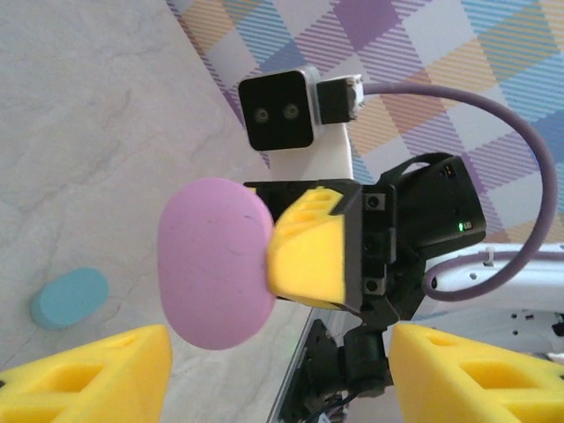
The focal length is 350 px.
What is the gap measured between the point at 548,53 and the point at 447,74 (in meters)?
0.15

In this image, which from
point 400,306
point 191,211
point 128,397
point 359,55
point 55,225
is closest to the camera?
point 128,397

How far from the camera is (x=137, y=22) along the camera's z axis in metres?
0.56

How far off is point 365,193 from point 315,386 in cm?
42.7

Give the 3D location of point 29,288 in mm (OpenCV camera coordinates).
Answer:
(-208, 64, 288)

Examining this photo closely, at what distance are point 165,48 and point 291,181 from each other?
518 mm

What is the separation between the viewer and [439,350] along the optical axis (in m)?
0.07

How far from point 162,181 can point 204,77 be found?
0.964 feet

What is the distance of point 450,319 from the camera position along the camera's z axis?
428 mm

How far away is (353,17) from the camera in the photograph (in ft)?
2.02

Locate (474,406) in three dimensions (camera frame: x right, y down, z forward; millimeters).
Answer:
(32, 32, 56)

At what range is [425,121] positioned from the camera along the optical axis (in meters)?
0.65

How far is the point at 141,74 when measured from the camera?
0.52 m

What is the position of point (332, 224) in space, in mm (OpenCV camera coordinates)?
(20, 4, 127)

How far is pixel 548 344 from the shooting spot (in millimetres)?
357

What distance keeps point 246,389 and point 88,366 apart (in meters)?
0.41

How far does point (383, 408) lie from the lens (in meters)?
0.66

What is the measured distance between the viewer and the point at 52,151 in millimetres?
353

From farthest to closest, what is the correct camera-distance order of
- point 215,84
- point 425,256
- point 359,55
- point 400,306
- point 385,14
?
1. point 215,84
2. point 359,55
3. point 385,14
4. point 400,306
5. point 425,256

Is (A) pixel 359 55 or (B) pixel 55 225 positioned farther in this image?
(A) pixel 359 55

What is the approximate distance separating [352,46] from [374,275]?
57.3 cm

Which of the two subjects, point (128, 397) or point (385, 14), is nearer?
point (128, 397)

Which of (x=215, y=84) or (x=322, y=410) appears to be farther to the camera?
(x=215, y=84)
